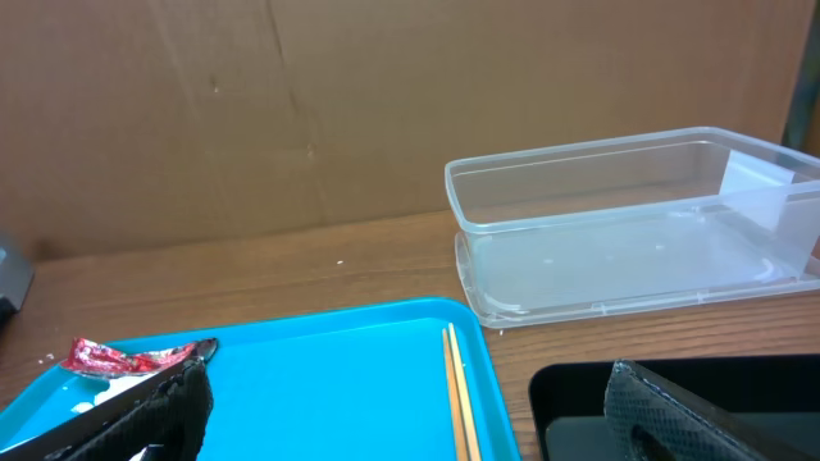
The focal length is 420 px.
Q1. What left/right and up/down correction puts the black tray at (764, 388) dead ahead of the jaws, in centimetres? Round it. Return JSON. Positive means right and up.
A1. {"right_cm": 22, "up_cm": -13}

Q2. Give the along-axis distance from the fingertip plane to the red shiny wrapper. Report lengths in centimetres. Round it. Return JSON.
A2. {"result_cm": 21}

Q3. How far does the TCP still need to travel forward to reach the level of the black tray, in centimetres? Round it. Return JSON.
A3. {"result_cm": 12}

Q4. In the photo, does the red shiny wrapper appear to the left of the hand? Return JSON.
A4. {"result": true}

